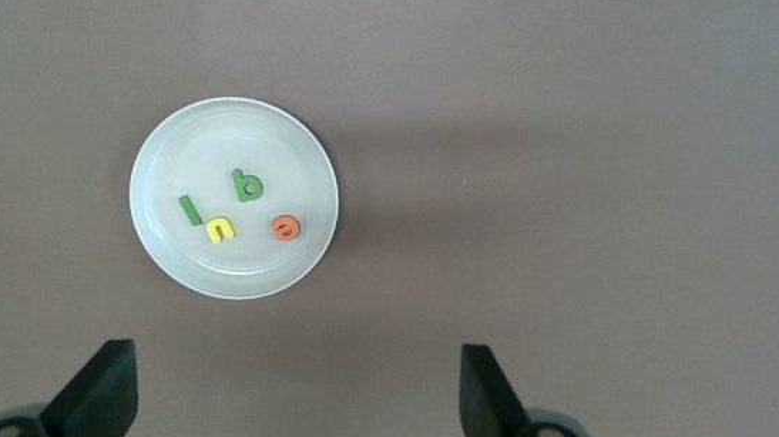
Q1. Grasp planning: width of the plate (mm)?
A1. 198 mm, roughly.

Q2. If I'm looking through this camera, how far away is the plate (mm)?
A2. The depth is 538 mm.

